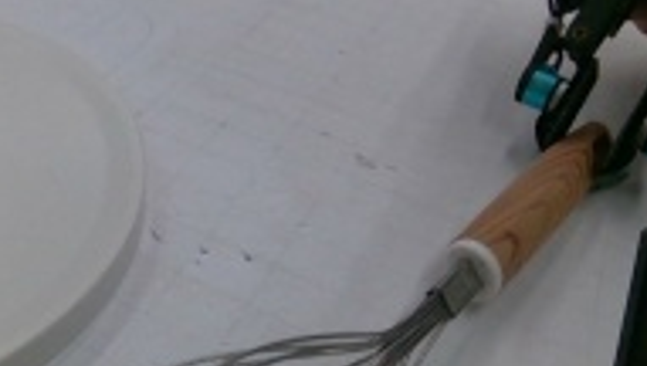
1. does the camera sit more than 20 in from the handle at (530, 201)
No.
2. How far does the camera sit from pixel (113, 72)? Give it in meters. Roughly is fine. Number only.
0.30
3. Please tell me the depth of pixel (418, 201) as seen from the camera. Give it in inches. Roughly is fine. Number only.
11
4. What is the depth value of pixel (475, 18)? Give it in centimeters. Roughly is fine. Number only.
42
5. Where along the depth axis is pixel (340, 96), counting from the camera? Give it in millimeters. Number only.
327
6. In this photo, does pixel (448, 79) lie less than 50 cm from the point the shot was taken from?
Yes.
